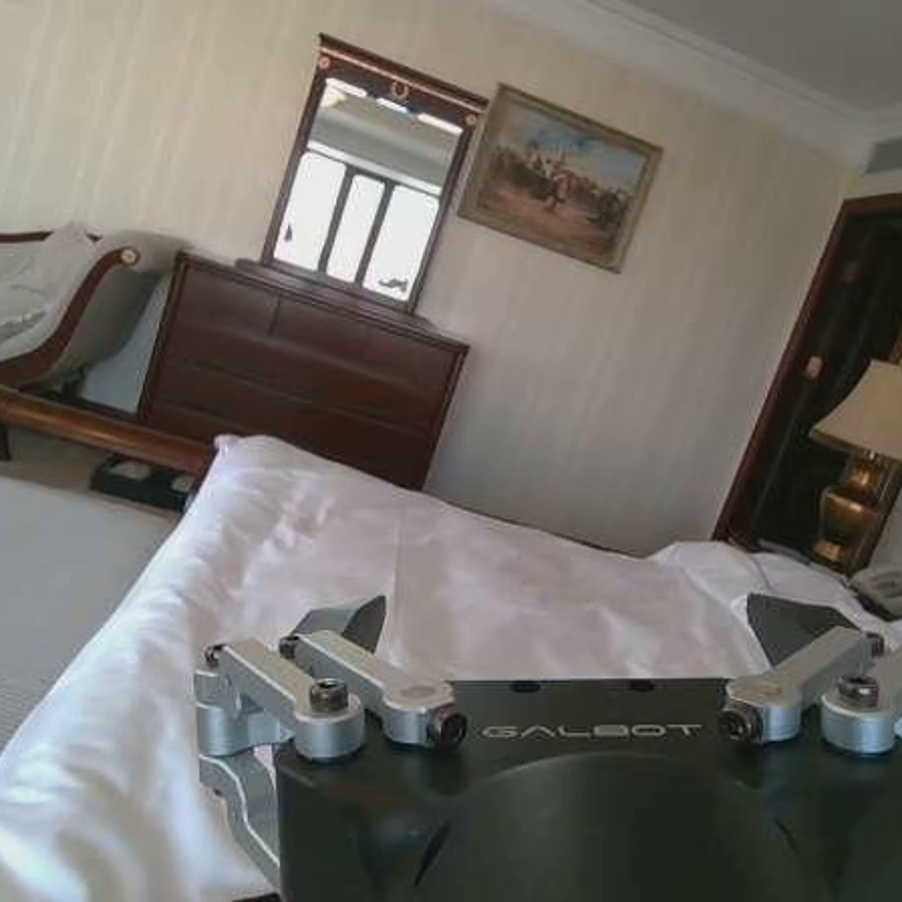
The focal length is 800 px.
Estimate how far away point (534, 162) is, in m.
3.58
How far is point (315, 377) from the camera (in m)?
3.15
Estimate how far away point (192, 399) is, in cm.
308.1
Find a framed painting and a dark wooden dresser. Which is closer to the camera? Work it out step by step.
Framed painting: pixel (556, 176), depth ≈ 361.3 cm
Dark wooden dresser: pixel (290, 367), depth ≈ 312.6 cm
Depths: 312.6 < 361.3
Closer to the camera: dark wooden dresser
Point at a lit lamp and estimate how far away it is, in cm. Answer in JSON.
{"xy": [878, 429], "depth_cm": 258.8}
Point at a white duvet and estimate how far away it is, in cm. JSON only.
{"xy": [383, 580], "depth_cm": 119.5}
